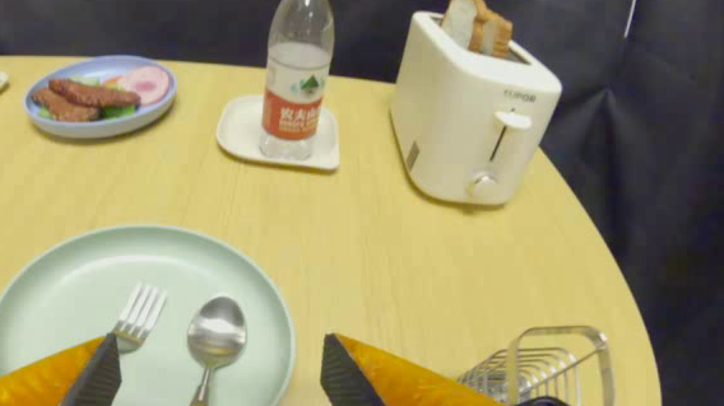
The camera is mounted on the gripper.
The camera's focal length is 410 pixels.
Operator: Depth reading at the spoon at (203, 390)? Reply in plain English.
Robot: The camera is 0.212 m from the spoon at (203, 390).
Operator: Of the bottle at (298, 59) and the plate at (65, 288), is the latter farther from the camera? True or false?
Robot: false
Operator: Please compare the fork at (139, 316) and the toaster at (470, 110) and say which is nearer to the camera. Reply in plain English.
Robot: It looks like the fork is nearer.
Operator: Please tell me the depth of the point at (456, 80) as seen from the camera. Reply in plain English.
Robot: The point at (456, 80) sits about 0.347 m away.
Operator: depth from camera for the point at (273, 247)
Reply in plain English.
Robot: Depth: 0.331 m.
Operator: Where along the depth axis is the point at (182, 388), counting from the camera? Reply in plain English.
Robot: Roughly 0.212 m from the viewpoint.
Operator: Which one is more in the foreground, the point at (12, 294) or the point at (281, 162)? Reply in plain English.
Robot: The point at (12, 294) is closer.
